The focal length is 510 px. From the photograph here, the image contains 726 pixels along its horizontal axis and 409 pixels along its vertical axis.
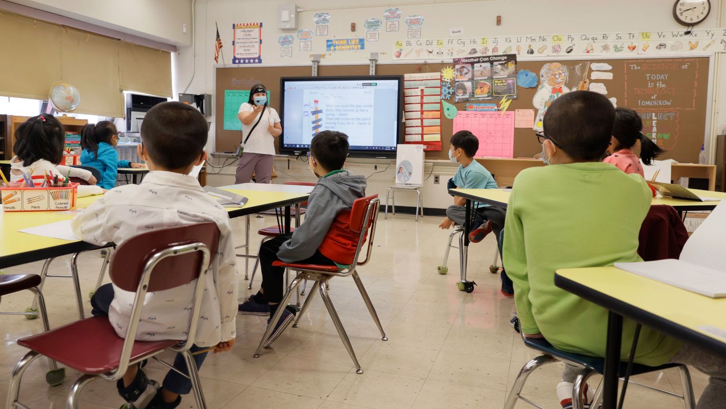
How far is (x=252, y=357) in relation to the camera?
212 centimetres

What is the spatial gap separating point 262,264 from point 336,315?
422 mm

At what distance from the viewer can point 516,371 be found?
2031 mm

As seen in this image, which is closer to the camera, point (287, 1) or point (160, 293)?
point (160, 293)

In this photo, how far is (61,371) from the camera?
1.86 meters

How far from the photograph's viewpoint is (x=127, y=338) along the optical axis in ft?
3.62

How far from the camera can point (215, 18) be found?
693cm

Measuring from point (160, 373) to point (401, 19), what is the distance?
5.20 metres

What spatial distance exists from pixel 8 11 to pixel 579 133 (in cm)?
582

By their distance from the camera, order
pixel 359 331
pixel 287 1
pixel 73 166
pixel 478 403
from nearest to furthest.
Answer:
pixel 478 403 → pixel 359 331 → pixel 73 166 → pixel 287 1

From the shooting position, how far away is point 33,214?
1.68 meters

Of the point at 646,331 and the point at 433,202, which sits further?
the point at 433,202

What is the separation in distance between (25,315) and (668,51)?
19.6ft

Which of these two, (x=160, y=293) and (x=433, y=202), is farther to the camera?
(x=433, y=202)

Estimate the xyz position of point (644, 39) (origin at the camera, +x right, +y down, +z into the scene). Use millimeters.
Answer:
(2958, -1734, 5336)

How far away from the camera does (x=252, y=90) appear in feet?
17.0

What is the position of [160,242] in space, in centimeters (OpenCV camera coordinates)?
(-43, 8, 109)

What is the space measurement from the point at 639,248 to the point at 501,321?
4.53 ft

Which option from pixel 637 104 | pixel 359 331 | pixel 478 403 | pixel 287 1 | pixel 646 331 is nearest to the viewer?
pixel 646 331

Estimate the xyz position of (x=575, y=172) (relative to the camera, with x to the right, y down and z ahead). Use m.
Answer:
(0.50, -0.08, 1.20)

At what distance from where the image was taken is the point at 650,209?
1.34 meters

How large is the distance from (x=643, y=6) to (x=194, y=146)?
220 inches

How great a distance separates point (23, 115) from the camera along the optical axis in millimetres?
5425
